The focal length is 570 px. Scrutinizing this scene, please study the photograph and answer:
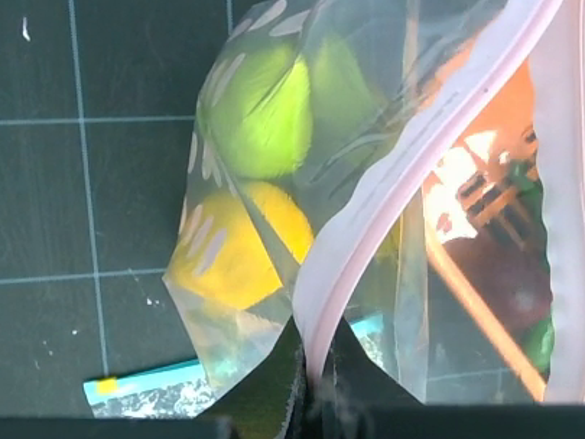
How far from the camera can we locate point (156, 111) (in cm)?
40.5

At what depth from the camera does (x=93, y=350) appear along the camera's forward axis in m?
0.41

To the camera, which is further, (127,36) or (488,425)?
(127,36)

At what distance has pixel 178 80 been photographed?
15.93 inches

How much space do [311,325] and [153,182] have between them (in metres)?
0.31

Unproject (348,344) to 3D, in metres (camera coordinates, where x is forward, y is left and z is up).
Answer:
(0.117, -0.012, -0.026)

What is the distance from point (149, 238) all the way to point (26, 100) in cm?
12.1

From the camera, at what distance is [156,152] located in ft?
1.33

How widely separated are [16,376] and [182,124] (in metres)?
0.21

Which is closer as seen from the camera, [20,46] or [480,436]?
[480,436]

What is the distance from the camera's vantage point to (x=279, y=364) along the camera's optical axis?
105 mm

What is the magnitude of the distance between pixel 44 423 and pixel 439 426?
0.02m

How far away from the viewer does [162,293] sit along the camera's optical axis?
1.366 ft

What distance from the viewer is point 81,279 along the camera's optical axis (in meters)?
0.41

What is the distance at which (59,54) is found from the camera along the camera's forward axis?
0.39 metres

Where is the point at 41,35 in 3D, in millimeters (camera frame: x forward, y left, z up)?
(390, 164, 120)

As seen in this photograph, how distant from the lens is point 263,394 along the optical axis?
9.0 centimetres

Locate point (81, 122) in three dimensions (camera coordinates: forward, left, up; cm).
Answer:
(39.8, 14.2, 6.6)

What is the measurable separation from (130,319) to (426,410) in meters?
0.41

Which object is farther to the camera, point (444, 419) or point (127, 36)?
point (127, 36)

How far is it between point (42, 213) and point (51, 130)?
2.21 inches
